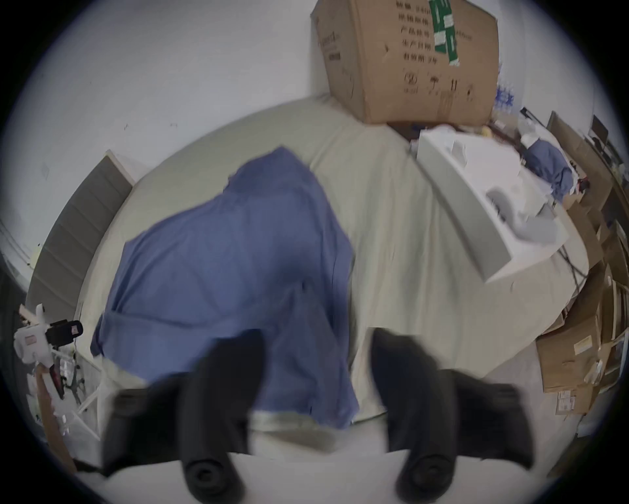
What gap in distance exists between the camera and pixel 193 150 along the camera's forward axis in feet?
2.339

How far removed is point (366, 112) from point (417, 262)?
46.4 centimetres

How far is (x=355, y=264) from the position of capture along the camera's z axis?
0.231 meters

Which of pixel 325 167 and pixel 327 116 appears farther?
pixel 327 116

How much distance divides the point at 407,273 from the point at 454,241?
96 millimetres

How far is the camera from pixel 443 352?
15.3 centimetres

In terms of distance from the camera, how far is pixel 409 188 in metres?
0.281

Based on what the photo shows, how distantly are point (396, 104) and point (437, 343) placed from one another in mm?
584

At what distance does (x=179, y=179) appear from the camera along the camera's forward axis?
1.742ft

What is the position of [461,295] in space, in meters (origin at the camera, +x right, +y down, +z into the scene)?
(0.180, 0.053, 0.178)

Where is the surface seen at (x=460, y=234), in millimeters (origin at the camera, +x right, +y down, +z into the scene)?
(216, -26, 220)

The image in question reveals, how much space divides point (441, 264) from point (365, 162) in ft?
0.811

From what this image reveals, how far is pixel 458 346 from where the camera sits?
15.0 cm

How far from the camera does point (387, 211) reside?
264 millimetres

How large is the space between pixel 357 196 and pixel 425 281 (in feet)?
0.558

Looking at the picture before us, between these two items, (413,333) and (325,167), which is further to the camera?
(325,167)

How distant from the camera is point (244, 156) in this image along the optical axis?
47.2 cm

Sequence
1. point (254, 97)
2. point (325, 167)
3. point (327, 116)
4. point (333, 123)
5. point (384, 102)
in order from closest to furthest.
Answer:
point (325, 167), point (384, 102), point (333, 123), point (327, 116), point (254, 97)

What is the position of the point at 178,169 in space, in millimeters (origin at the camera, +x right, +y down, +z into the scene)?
(-585, -356, 612)

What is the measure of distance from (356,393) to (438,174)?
345 millimetres

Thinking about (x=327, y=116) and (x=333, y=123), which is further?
(x=327, y=116)

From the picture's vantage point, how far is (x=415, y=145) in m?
0.324

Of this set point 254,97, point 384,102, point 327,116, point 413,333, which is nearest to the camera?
point 413,333
